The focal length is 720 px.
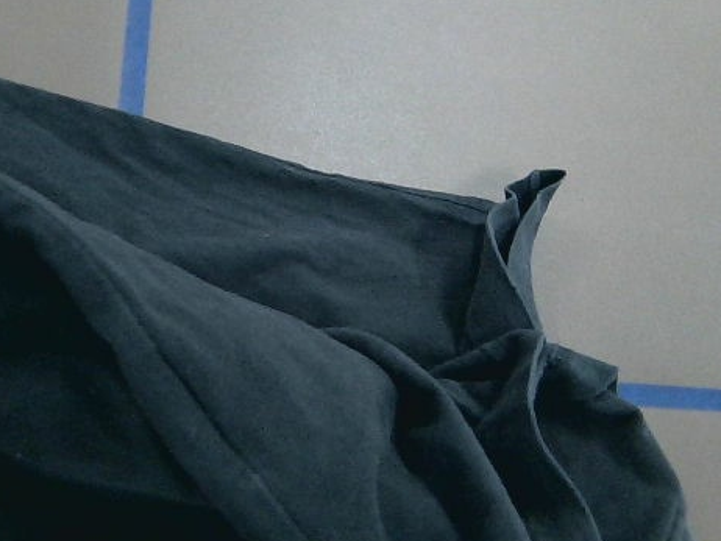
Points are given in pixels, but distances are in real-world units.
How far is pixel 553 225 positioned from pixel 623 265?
40mm

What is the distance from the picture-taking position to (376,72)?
1.118 ft

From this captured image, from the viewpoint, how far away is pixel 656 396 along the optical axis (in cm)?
32.4

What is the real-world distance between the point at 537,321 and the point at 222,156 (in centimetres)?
14.3

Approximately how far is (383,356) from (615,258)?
154 mm

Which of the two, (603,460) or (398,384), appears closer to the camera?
(398,384)

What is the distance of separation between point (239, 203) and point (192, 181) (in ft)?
0.065

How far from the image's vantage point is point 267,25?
327mm

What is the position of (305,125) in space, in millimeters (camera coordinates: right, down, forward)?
(-24, -63, 312)

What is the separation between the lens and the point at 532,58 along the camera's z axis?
1.263 feet

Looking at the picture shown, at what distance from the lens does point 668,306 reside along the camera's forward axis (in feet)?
1.146

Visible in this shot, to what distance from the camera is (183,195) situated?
0.898ft

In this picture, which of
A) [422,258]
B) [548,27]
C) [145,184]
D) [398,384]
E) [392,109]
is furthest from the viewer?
[548,27]

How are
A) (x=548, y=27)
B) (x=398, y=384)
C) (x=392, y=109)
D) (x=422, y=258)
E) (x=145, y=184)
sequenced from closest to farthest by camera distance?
(x=398, y=384), (x=145, y=184), (x=422, y=258), (x=392, y=109), (x=548, y=27)

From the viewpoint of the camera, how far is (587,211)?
13.98 inches

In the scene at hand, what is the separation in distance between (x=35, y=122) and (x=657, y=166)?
0.990 feet

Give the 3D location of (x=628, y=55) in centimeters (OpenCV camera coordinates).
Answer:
(14.8, -12.0, 41.5)

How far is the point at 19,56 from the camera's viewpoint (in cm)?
27.3

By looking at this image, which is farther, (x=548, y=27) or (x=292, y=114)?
(x=548, y=27)

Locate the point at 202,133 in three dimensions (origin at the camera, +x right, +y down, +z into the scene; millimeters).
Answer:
(-64, -56, 291)

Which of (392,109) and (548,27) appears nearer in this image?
(392,109)

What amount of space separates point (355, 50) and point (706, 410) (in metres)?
0.228

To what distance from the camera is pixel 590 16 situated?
16.43 inches
